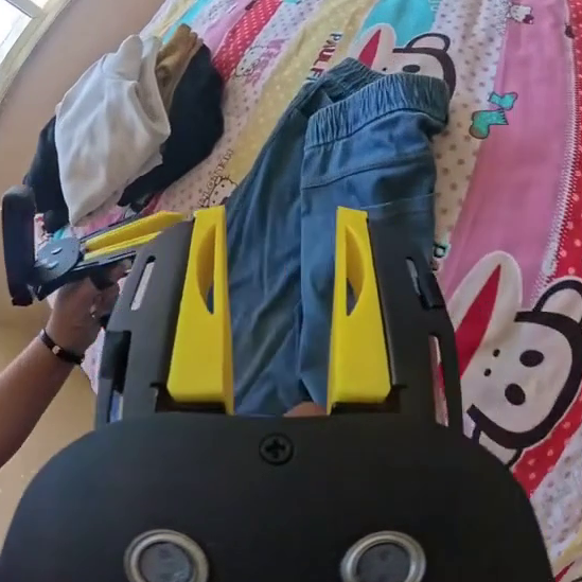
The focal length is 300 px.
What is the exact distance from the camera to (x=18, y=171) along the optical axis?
95.4cm

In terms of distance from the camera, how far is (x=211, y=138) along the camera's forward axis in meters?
0.435

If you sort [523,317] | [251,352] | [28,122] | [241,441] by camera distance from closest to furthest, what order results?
1. [241,441]
2. [523,317]
3. [251,352]
4. [28,122]

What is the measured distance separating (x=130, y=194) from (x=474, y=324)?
58.9 cm

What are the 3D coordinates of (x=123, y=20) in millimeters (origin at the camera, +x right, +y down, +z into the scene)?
(-807, -1225, 857)

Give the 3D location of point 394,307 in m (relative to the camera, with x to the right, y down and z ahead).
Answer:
(0.029, 0.005, 0.081)

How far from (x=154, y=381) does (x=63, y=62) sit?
159.3 cm

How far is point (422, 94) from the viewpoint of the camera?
0.254 m

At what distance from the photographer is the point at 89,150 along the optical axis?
367 millimetres

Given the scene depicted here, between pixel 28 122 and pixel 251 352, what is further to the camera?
pixel 28 122

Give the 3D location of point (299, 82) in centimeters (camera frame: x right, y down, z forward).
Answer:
(1.6, -31.7, 37.9)

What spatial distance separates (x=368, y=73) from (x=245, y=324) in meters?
0.366

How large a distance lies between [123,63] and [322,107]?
0.340 m

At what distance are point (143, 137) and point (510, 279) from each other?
48.7cm

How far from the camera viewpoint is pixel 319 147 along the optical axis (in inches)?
12.65

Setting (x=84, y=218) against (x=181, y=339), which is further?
(x=84, y=218)

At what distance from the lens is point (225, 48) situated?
18.97 inches

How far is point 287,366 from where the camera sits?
0.341m

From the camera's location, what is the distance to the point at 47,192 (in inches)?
21.48

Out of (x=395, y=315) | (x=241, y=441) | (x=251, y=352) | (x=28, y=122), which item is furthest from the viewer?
(x=28, y=122)

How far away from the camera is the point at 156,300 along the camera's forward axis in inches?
3.08

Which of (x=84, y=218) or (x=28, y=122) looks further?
(x=28, y=122)

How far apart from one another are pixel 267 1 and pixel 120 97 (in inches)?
17.52
